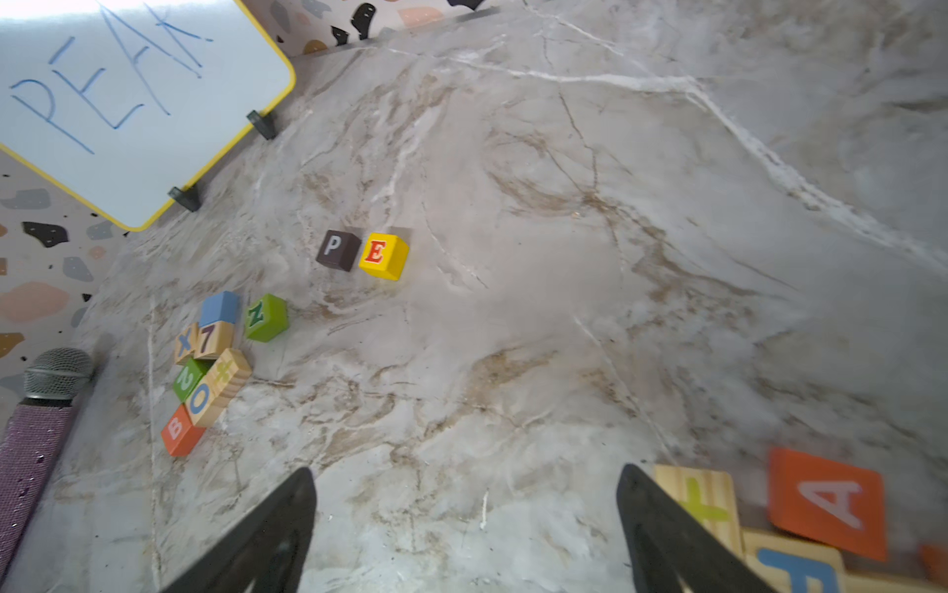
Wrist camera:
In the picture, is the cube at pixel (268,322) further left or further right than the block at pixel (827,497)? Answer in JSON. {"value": "left"}
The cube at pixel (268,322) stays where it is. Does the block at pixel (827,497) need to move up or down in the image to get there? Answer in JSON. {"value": "up"}
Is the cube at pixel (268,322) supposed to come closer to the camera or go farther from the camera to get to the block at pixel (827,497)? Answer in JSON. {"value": "closer"}
